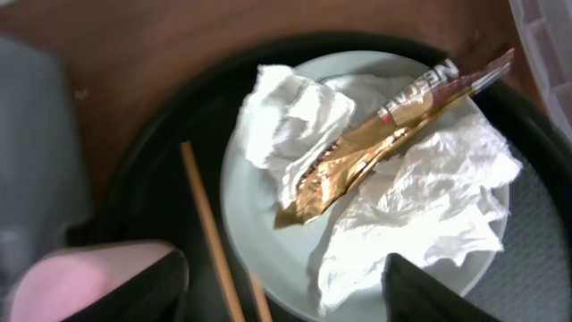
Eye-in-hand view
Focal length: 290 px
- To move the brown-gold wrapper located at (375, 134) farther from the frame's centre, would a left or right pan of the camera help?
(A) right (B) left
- B
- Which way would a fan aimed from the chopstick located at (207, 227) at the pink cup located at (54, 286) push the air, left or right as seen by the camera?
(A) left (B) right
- A
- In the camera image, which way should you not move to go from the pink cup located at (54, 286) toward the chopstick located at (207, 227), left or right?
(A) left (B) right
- A
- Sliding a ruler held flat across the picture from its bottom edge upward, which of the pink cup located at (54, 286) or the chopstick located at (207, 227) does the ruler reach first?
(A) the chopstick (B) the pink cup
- B
